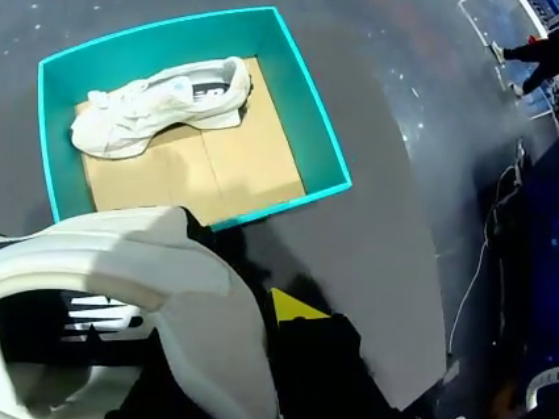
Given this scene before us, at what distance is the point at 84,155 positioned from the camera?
1.227ft

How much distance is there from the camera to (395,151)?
56.7 centimetres

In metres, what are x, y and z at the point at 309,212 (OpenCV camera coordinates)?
(0.053, 0.005, 0.492)

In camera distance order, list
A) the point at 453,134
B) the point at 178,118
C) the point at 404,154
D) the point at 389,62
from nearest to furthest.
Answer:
1. the point at 178,118
2. the point at 404,154
3. the point at 389,62
4. the point at 453,134

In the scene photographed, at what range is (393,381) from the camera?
0.535m

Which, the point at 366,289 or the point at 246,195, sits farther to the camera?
the point at 366,289

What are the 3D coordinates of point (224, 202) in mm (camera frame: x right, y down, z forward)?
(-88, -10, 442)

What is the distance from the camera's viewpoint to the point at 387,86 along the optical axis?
61.07 inches

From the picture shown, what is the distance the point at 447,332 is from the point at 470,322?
31.7cm

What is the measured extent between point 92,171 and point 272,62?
0.353 metres

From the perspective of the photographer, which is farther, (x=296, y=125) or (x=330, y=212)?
(x=330, y=212)

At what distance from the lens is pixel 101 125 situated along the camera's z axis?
1.061ft

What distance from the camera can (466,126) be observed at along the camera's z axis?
1.822 m

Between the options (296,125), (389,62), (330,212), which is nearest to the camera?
(296,125)

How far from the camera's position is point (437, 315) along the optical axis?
1.919 ft

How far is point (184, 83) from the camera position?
348mm

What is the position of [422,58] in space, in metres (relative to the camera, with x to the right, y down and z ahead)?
(1.140, -1.130, 1.722)

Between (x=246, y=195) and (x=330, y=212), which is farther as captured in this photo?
(x=330, y=212)

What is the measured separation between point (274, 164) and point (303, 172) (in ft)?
0.167

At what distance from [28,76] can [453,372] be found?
2.781 metres

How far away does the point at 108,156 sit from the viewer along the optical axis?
370mm

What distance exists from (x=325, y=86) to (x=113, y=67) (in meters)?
0.401

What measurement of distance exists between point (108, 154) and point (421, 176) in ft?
5.485
